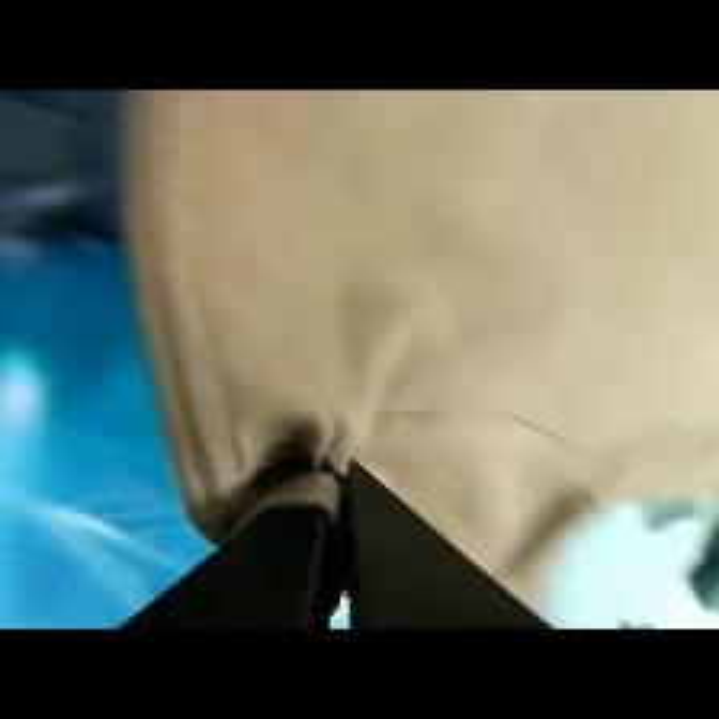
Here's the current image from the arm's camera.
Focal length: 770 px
<question>Who's closer to the camera, the point at (40, 319) or the point at (101, 547)?</question>
<answer>the point at (40, 319)</answer>
<question>Compute the depth of the point at (27, 280) in camera coordinates. Measure in millimeters. No need to be exact.</question>
<answer>165 millimeters</answer>
<question>From the viewpoint of this shot, is the point at (56, 415) under 310 millimeters away?</question>
<answer>yes</answer>
